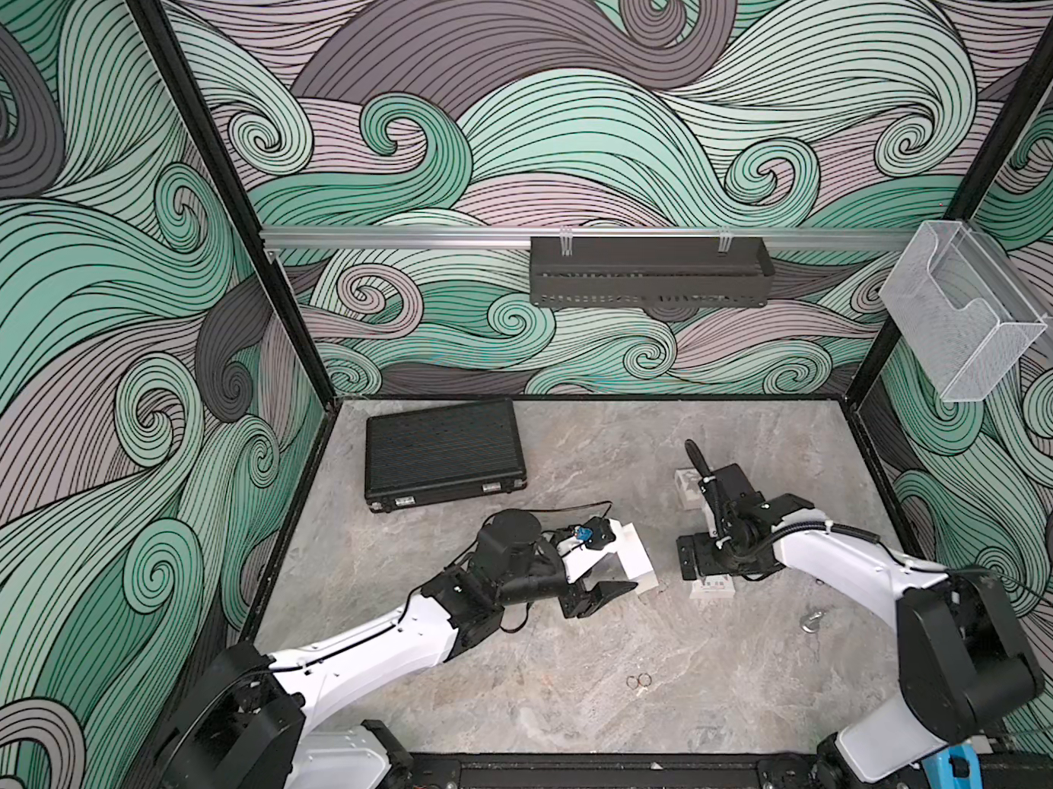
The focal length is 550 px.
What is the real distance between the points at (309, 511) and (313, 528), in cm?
4.1
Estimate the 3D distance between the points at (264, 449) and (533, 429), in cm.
52.0
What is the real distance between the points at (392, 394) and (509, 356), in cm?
29.6
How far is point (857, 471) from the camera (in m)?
1.10
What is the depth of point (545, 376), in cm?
123.6
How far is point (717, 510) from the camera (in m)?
0.73
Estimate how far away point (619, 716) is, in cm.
81.3
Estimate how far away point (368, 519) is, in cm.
103.4
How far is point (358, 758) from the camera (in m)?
0.59
